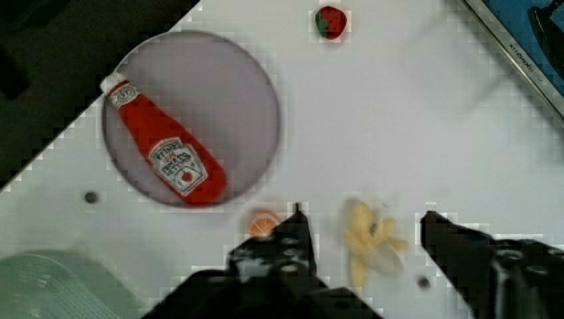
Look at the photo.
* **depth to point (149,306) (centimetres):** 58
* **point (488,44)-point (532,277) closer to camera:** point (532,277)
* **range offset point (283,206) behind point (228,279) (centimetres):** 49
* **point (313,217) depth (from camera) (centimetres):** 60
* **point (544,104) z distance from camera (centimetres):** 61
